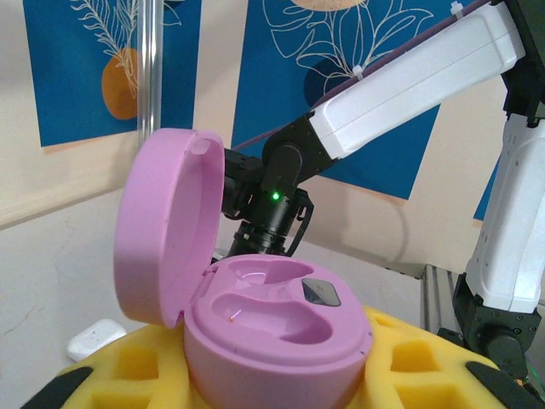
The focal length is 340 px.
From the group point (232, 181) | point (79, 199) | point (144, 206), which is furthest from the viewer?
point (79, 199)

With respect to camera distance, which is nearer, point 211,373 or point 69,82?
point 211,373

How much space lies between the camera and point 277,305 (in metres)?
0.073

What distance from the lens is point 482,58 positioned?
27.6 cm

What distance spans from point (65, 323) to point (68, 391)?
447 mm

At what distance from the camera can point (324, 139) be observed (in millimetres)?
326

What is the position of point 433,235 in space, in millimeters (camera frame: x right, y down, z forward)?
(334, 65, 692)

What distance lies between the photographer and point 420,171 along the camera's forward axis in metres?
0.662

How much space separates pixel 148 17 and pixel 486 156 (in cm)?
76.8

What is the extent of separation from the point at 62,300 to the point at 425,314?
1.818 feet

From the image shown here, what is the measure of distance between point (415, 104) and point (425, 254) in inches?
19.45

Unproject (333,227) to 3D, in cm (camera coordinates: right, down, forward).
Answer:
(13.9, 5.3, 77.0)

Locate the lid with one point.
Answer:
[166, 226]

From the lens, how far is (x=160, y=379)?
0.060 metres

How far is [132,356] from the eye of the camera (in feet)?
0.229

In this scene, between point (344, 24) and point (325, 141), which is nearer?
point (325, 141)

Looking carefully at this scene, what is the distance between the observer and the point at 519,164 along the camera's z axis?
1.002ft

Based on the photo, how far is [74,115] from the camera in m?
0.678

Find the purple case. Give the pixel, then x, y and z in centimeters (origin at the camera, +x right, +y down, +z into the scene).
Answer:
(272, 342), at (0.0, 2.4, 5.8)
